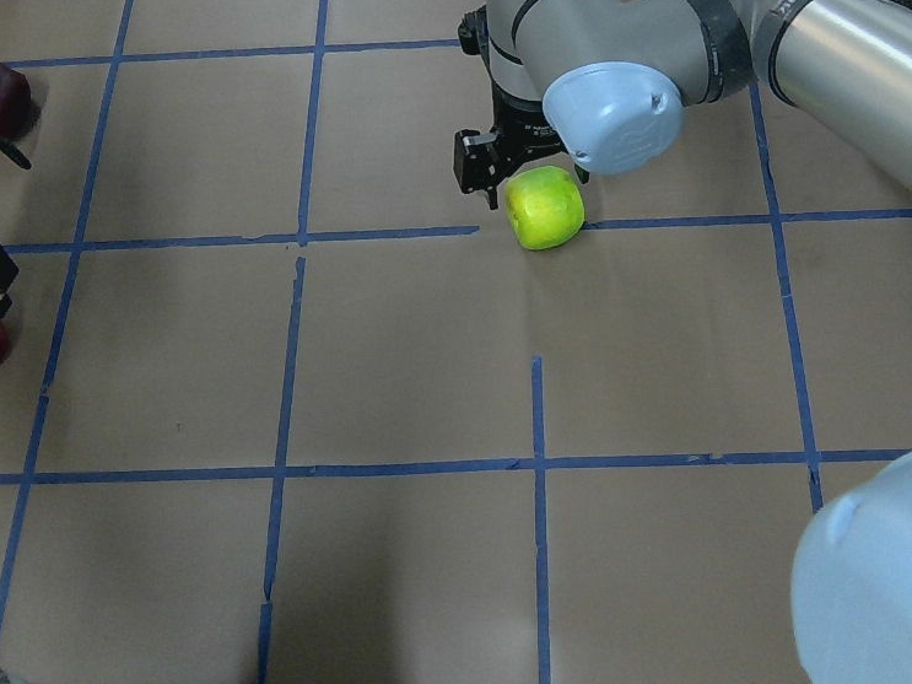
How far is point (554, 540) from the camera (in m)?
0.759
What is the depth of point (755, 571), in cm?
74.0
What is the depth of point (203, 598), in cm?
75.3
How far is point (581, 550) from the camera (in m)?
0.750
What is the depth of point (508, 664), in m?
0.717
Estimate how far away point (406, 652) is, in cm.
72.7
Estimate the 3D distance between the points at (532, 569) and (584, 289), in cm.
26.7
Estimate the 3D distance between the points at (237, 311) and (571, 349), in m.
0.338
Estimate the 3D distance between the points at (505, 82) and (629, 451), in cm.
35.8
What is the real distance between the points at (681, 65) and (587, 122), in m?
0.071
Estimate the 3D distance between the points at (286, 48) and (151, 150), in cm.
19.0
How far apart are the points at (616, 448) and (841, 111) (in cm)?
43.1
